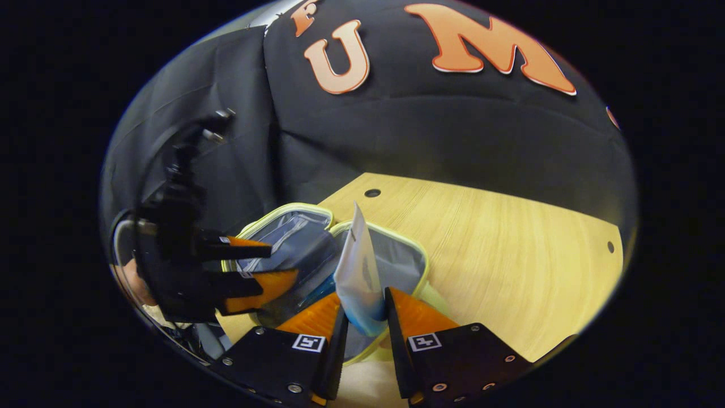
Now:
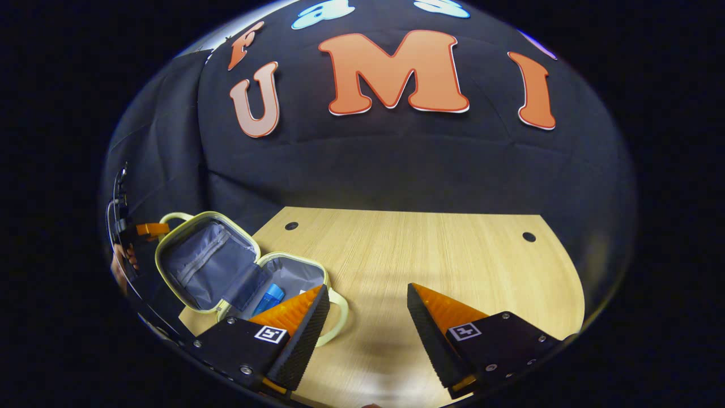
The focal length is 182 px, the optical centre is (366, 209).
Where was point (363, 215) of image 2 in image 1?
[460, 192]
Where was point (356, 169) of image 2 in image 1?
[463, 135]
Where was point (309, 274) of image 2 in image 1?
[396, 256]
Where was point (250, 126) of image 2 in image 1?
[331, 82]
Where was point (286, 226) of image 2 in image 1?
[366, 193]
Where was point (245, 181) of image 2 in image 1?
[322, 142]
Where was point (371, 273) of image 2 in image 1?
[472, 262]
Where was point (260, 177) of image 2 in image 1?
[341, 138]
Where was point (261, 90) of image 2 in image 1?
[344, 46]
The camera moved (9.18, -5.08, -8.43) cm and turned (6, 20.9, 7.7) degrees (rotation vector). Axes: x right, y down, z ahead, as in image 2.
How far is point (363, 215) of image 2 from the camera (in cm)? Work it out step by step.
Match in image 1: (460, 192)
Lens distortion: too large to triangulate
Depth by eye ~ 65.7 cm
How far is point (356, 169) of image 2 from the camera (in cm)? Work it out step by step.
Match in image 1: (463, 135)
Lens distortion: too large to triangulate
Depth by eye ~ 53.0 cm
